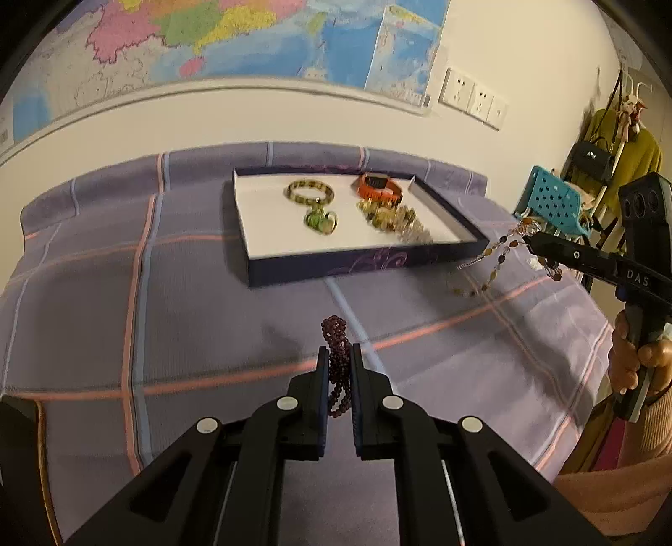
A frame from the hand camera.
### distance from camera to pixel (396, 270) (m)?
0.255

### Quick one: depth of pixel (266, 242) (m)?
0.242

### Out of pixel (414, 422) and pixel (148, 411), which is closer in?
pixel (414, 422)

### Which is farther from the spot the photo was taken from, pixel (423, 182) or pixel (486, 332)?
pixel (423, 182)

